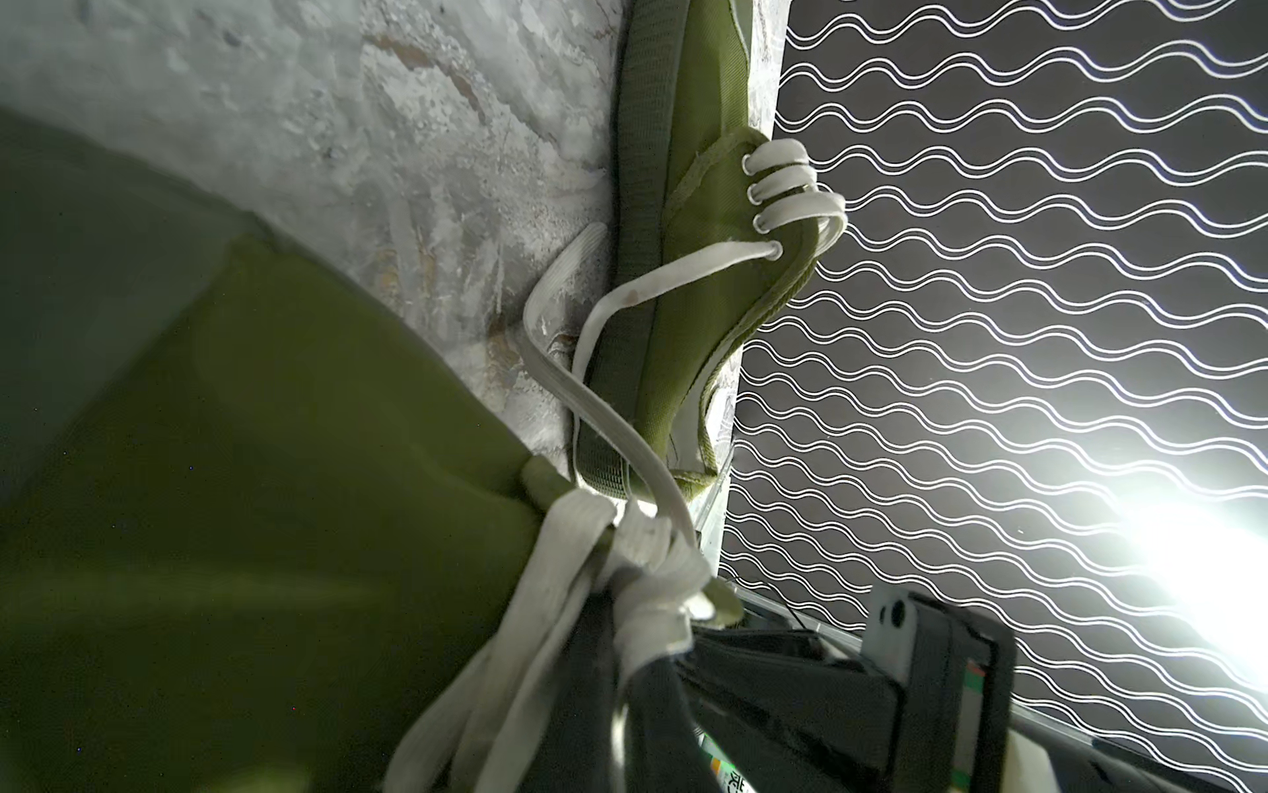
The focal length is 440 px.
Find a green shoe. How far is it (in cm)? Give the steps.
Location: (733, 219)
Opposite edges: (619, 233), (813, 264)
Span in the image = sqrt((813 - 619)**2 + (264 - 233)**2) = 196 px
Physical span ~ 8.7 cm
Depth = focal length * physical span / span in the image = 440 * 8.7 / 196 = 19.5 cm
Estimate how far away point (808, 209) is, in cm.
17.1
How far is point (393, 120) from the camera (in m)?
0.11
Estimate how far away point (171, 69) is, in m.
0.07
